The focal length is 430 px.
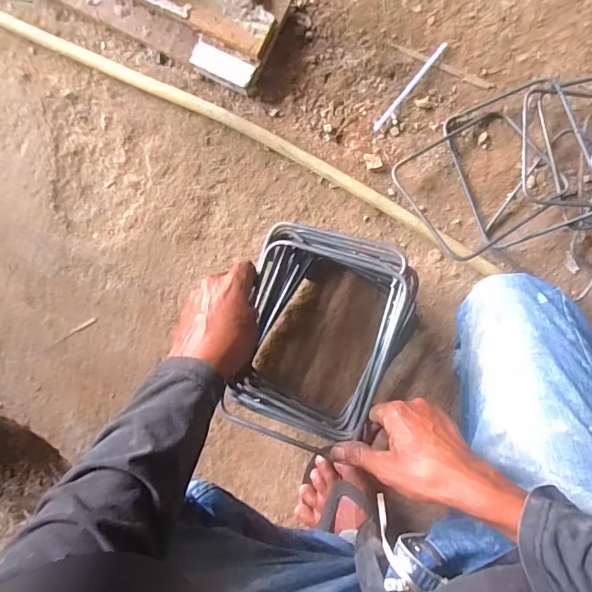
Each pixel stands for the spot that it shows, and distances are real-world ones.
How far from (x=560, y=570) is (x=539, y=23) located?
0.717 metres

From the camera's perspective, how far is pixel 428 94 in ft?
2.112

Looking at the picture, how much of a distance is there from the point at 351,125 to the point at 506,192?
259 millimetres

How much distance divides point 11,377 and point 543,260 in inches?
32.60

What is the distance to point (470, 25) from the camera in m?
0.635

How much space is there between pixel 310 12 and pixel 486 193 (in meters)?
0.382

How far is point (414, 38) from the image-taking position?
2.110ft

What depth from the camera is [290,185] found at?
0.649m

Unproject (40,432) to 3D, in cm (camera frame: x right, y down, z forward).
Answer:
(-38.7, 20.9, 69.1)

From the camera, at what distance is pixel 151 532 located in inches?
12.49

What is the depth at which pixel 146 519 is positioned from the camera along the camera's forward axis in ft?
1.034

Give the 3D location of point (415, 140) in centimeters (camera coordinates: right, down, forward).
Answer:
(18.5, -23.9, 64.6)

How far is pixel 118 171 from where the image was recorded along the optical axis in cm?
65.8

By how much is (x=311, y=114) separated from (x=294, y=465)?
53.3 centimetres

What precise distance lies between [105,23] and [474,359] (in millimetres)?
700

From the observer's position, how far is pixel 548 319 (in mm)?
490

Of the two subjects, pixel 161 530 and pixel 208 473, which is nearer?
pixel 161 530

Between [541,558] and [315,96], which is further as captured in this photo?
[315,96]

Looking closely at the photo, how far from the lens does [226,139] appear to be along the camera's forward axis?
643mm

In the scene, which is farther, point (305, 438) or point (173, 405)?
point (305, 438)

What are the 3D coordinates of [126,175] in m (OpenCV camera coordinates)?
(-0.247, -0.178, 0.657)
